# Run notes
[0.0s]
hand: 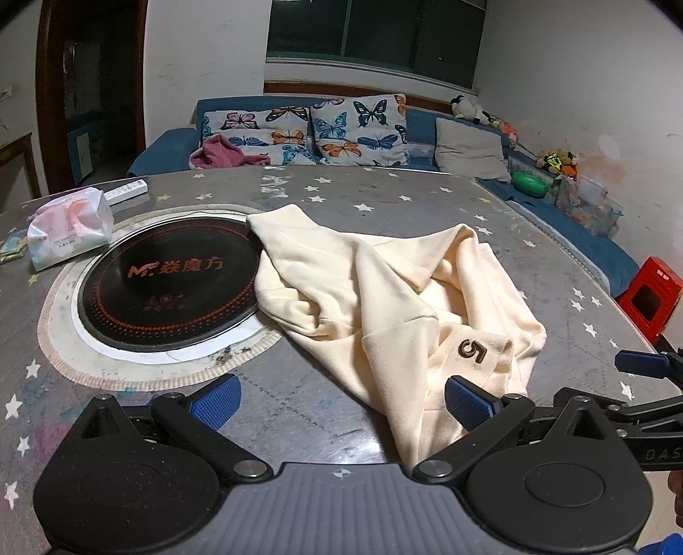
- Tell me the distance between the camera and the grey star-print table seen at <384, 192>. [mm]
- 517 mm
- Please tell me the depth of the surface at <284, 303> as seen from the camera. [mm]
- 251 mm
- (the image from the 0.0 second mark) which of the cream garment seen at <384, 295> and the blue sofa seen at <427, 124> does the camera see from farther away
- The blue sofa
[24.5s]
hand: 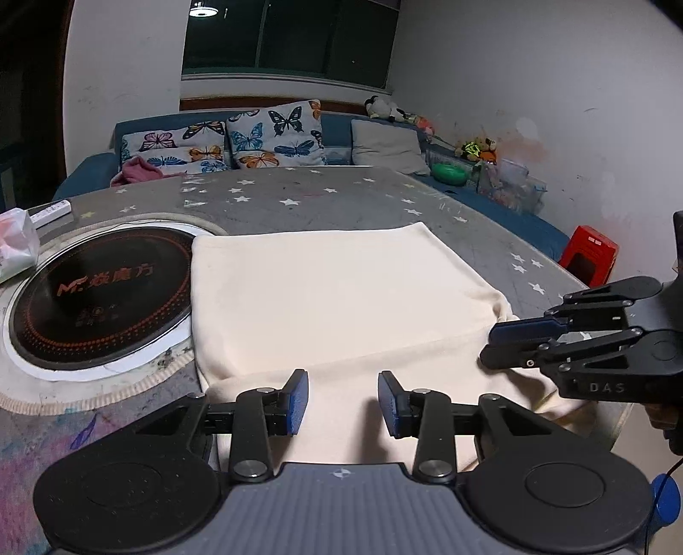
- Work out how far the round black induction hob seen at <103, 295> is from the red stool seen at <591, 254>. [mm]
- 1923 mm
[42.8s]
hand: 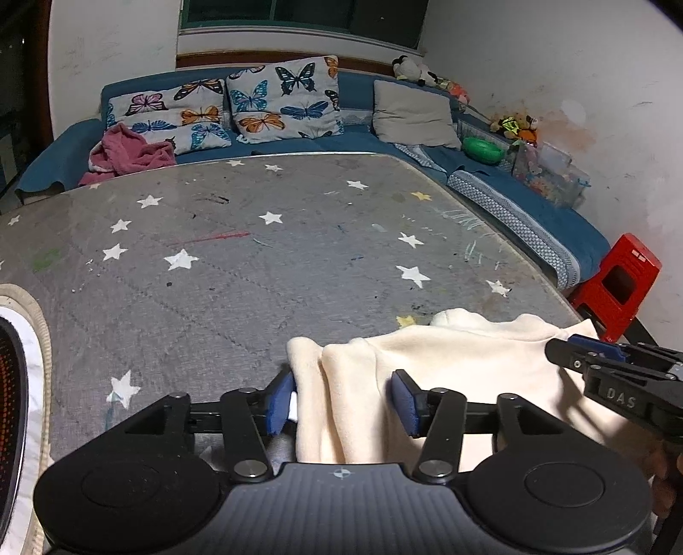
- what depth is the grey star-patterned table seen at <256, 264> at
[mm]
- 242 mm
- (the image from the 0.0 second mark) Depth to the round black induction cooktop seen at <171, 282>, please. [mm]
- 287 mm
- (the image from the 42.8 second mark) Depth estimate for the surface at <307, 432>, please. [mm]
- 132 mm
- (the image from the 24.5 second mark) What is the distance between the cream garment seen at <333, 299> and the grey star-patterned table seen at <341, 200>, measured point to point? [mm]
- 265 mm
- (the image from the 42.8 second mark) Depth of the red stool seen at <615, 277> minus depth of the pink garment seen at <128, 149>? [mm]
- 163 mm
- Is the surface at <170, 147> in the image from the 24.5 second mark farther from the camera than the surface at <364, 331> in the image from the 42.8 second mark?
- Yep
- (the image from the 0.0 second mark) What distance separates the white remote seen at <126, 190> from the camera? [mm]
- 415 mm
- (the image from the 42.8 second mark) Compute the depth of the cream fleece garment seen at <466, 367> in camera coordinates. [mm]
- 176 mm
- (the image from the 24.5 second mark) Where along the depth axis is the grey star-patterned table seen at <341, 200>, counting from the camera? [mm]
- 475 mm
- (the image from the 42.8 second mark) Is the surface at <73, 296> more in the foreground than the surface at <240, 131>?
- Yep
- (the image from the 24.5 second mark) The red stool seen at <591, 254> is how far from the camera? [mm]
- 1320 mm
